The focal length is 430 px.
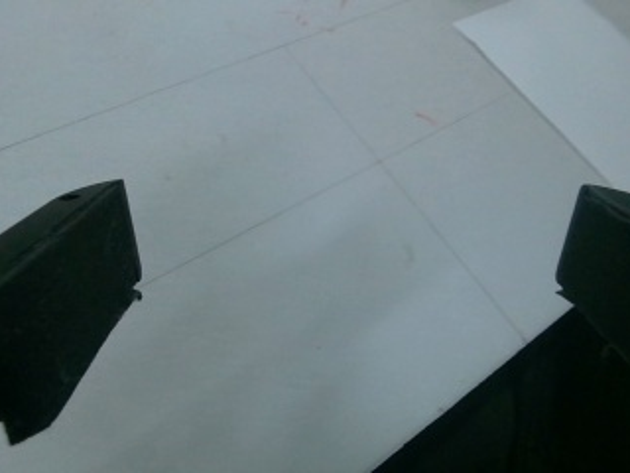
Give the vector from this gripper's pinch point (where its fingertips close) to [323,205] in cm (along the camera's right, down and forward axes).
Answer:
(-0.2, -1.0, 9.3)

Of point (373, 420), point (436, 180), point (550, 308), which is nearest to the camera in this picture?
point (373, 420)

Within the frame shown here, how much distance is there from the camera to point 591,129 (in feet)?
0.793

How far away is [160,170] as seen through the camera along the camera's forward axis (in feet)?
0.654

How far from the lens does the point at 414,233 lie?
200 mm

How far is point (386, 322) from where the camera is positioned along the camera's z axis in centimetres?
18.0

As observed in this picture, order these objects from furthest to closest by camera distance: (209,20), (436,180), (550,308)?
1. (209,20)
2. (436,180)
3. (550,308)

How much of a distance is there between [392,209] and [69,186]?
147mm

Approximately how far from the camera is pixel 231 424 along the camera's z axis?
0.514ft

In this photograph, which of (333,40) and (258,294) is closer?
(258,294)

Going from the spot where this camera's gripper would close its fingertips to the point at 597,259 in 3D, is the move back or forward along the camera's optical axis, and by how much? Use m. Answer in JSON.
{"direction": "back", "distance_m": 0.034}

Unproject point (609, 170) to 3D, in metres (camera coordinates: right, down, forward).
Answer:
(0.161, -0.036, 0.230)

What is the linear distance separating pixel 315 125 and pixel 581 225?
16.1cm

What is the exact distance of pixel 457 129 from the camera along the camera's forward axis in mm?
231

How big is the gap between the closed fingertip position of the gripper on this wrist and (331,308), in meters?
0.080

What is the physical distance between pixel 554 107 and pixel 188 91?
8.12 inches

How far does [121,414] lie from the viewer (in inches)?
6.05

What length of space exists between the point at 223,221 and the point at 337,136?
0.074 metres

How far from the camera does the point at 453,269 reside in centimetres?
19.4

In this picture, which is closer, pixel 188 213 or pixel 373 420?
pixel 373 420

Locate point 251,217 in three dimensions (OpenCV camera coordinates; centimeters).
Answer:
(-2.9, -0.8, 19.4)

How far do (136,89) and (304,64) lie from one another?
9.0 centimetres

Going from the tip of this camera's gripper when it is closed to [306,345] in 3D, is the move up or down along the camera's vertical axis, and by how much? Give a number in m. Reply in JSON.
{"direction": "down", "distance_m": 0.049}

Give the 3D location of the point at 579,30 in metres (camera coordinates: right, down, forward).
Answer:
(0.175, -0.136, 0.279)

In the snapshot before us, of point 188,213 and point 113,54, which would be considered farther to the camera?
point 113,54

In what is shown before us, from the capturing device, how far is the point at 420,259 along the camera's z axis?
0.195 meters

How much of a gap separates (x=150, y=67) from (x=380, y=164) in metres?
0.132
